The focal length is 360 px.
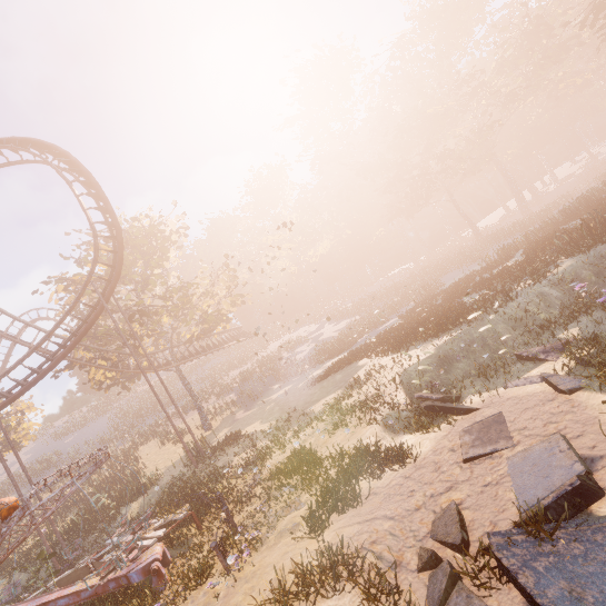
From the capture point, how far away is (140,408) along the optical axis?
51042mm

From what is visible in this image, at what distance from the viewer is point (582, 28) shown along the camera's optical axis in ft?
113

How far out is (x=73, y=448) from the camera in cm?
4681

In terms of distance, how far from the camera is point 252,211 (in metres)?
60.9

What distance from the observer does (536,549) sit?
4.44 m

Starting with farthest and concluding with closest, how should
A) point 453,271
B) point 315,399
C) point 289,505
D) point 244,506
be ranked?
point 453,271
point 315,399
point 244,506
point 289,505

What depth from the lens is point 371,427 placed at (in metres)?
11.4

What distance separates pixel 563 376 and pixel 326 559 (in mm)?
6700

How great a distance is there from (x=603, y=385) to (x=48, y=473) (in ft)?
177

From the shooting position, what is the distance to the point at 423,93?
53062 millimetres

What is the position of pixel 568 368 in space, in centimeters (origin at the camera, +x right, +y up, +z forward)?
(607, -153, 846)

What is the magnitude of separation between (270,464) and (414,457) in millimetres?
6923

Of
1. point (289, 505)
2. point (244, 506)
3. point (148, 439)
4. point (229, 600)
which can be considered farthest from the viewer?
point (148, 439)

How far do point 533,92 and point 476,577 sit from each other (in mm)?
63517

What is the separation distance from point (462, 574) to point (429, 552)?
0.72m

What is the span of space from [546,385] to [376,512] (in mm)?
5097

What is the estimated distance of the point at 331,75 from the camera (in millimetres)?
62125

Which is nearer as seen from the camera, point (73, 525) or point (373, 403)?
point (373, 403)

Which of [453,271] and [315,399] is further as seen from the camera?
[453,271]

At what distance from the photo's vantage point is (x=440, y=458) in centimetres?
824

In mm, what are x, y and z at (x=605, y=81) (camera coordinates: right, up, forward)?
(47564, 34779, 60233)

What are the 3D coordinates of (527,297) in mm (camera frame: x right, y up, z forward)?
(8292, 163, 13705)

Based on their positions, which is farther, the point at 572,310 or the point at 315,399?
the point at 315,399
